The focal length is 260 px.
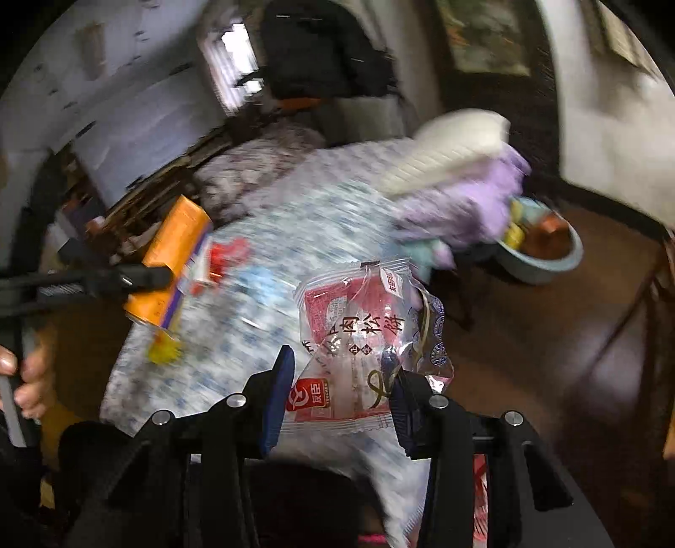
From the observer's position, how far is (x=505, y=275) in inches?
32.55

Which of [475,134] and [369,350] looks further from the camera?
[475,134]

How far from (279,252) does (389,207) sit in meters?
0.330

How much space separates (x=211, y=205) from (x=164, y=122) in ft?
7.547

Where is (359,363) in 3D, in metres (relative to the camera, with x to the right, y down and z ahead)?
(0.009, 0.032, 0.106)

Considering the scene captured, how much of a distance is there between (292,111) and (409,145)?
101.9 centimetres

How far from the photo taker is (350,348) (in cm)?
11.0

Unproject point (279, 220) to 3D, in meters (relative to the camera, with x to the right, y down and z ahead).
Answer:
(-0.117, -0.135, 0.500)

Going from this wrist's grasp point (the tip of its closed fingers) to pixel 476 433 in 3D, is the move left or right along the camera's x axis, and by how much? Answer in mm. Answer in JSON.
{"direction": "right", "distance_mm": 41}

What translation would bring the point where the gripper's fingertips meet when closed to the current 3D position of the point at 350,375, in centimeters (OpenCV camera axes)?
(0.4, 0.0, -2.4)

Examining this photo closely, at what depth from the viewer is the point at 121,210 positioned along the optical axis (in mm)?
1360

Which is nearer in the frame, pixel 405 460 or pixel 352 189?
pixel 405 460

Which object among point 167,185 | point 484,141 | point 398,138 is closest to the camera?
point 484,141

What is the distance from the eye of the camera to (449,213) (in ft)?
1.605

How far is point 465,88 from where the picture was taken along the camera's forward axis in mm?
796

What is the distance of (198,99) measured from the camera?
2.367 m

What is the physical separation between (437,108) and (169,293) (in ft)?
4.677

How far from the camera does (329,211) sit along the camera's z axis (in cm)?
45.0

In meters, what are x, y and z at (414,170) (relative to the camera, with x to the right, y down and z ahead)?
(0.185, -0.284, 0.566)

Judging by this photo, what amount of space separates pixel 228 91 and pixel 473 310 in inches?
134.21

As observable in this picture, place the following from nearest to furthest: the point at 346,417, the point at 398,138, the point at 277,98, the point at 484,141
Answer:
the point at 346,417, the point at 484,141, the point at 277,98, the point at 398,138

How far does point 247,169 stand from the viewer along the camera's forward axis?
4.342 ft

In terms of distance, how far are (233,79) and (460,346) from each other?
3526 mm

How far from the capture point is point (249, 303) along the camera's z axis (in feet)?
1.127

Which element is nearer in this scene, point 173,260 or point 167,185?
point 173,260

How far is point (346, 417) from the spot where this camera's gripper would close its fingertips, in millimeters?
36

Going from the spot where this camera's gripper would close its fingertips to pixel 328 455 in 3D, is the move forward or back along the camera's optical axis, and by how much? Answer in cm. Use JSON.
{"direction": "forward", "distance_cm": 5.2}
